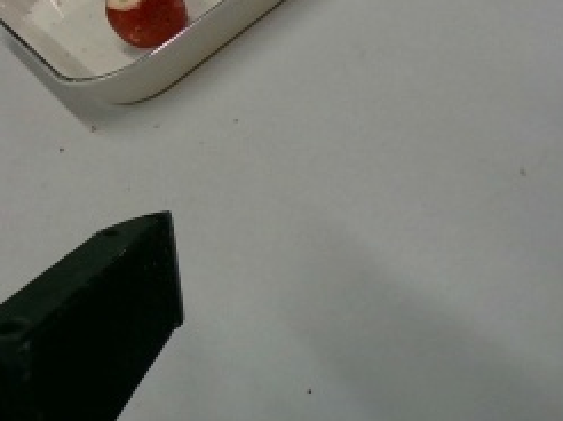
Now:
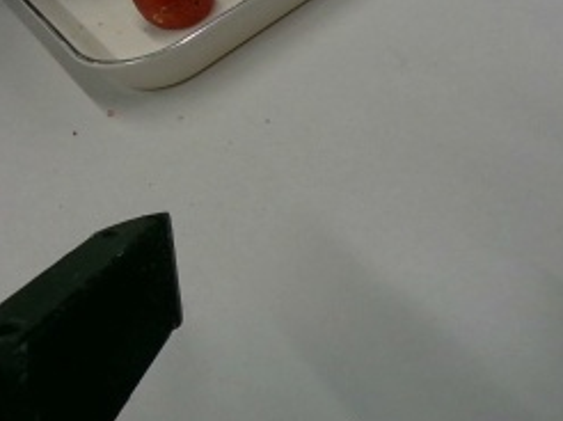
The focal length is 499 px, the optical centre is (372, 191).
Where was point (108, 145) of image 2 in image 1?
[91, 157]
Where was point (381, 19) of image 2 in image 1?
[342, 17]
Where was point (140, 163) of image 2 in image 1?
[120, 171]
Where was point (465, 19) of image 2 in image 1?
[422, 8]
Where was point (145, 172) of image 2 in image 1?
[124, 178]
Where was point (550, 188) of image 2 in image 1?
[503, 155]
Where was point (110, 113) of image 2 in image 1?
[93, 128]
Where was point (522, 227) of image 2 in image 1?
[477, 193]
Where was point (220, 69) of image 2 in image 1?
[194, 79]
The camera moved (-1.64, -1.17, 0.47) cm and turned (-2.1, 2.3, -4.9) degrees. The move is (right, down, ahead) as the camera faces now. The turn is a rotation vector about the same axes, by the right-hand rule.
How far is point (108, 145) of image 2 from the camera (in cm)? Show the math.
Same point in image 1: (91, 157)
Lens distortion: small
Corrected for the turn = (91, 157) rotated by (2.1, -2.3, 4.9) degrees = (68, 112)
Disparity in x = 68 - 108 = -40 px
Pixels from centre = 68 - 372 = -304 px
Depth = (focal length × move right - pixels from centre × move ahead) / disparity = (499 × (-1.64) - (-304) × 0.47) / (-40) = (-818.36 - (-142.88)) / (-40) = -675.48 / (-40) = 16.9 cm
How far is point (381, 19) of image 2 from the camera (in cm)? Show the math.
Same point in image 1: (342, 17)
Lens distortion: small
Corrected for the turn = (342, 17) rotated by (2.1, -2.3, 4.9) degrees = (337, -7)
Disparity in x = 337 - 381 = -44 px
Pixels from centre = 337 - 372 = -35 px
Depth = (focal length × move right - pixels from centre × move ahead) / disparity = (499 × (-1.64) - (-35) × 0.47) / (-44) = (-818.36 - (-16.45)) / (-44) = -801.91 / (-44) = 18.2 cm
